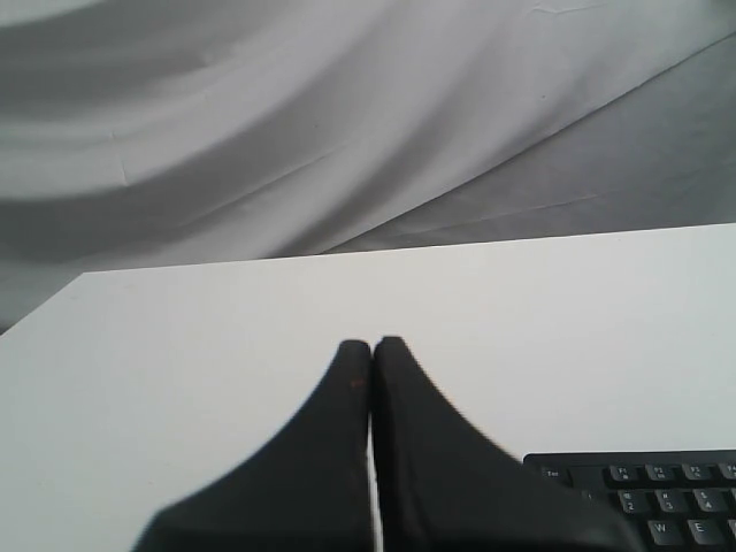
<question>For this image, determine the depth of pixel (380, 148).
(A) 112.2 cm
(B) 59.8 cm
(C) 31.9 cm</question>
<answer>(A) 112.2 cm</answer>
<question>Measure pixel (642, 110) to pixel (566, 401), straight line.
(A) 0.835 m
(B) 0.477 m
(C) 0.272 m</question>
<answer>(A) 0.835 m</answer>
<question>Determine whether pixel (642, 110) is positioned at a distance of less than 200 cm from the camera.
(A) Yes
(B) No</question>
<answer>(A) Yes</answer>
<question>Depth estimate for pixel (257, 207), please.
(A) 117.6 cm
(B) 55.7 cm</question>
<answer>(A) 117.6 cm</answer>
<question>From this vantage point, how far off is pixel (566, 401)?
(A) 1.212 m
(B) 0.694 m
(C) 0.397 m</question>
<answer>(C) 0.397 m</answer>
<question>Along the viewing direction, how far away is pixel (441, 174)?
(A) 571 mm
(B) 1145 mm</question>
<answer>(B) 1145 mm</answer>
